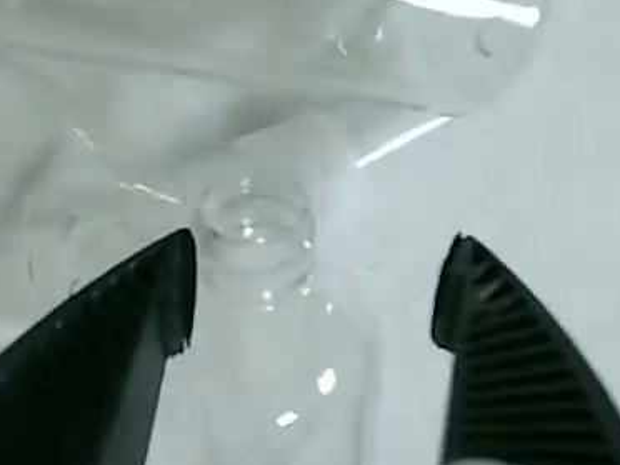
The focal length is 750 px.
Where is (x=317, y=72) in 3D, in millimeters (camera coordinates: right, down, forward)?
(2, -36, 166)

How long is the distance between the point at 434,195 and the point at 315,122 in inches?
1.44

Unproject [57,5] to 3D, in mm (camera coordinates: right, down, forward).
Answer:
(-50, -45, 143)

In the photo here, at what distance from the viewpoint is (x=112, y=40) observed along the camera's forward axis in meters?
0.150

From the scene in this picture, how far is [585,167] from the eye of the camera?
19.4 cm

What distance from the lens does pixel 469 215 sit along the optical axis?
191 mm

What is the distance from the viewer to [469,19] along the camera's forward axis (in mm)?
172

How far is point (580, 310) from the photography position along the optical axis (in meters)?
0.211

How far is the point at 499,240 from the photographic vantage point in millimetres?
195

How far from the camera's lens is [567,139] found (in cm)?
18.9

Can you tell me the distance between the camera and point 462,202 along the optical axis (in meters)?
0.189

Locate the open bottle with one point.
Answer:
(274, 349)

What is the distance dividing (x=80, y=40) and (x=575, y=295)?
0.471ft
